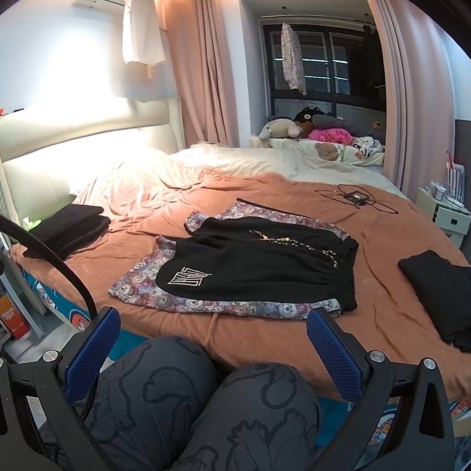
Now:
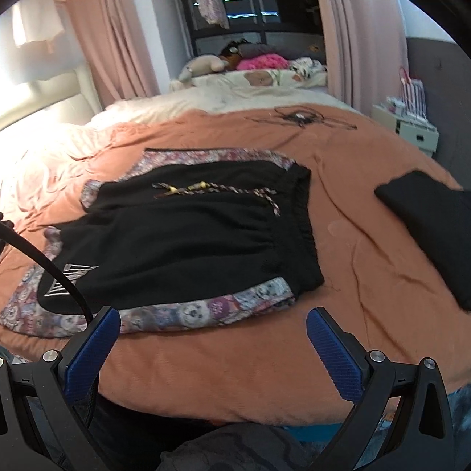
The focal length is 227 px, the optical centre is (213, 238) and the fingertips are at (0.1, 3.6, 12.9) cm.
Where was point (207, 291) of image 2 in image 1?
[295, 299]
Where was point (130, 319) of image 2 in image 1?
[248, 307]
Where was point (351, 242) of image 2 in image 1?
[375, 291]
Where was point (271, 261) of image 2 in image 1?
[331, 291]
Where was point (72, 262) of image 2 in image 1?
[189, 267]
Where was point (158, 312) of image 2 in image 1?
[267, 305]
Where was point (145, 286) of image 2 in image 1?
[257, 291]
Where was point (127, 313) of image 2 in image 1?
[246, 303]
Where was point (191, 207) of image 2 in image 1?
[283, 252]
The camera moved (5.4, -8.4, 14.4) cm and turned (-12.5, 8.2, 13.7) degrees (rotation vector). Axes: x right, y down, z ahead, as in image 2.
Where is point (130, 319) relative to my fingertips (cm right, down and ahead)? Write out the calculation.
In image 1: (248, 307)
Lens distortion: too large to triangulate
Depth ~ 22.5 cm
Right of the camera ~ -9.1 cm
Down from the camera ~ 8.9 cm
From the fingertips = (right, down, depth) - fingertips = (-9.1, 8.9, 22.5) - (0.1, 3.6, 12.9) = (-9.2, 5.3, 9.6) cm
Between the fingers? no
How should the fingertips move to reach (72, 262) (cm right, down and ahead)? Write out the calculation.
In image 1: (189, 267)
Lens distortion: too large to triangulate
Depth ~ 28.5 cm
Right of the camera ~ -20.6 cm
Down from the camera ~ 3.6 cm
From the fingertips = (right, down, depth) - fingertips = (-20.6, 3.6, 28.5) - (0.1, 3.6, 12.9) = (-20.7, 0.0, 15.6) cm
Between the fingers? no
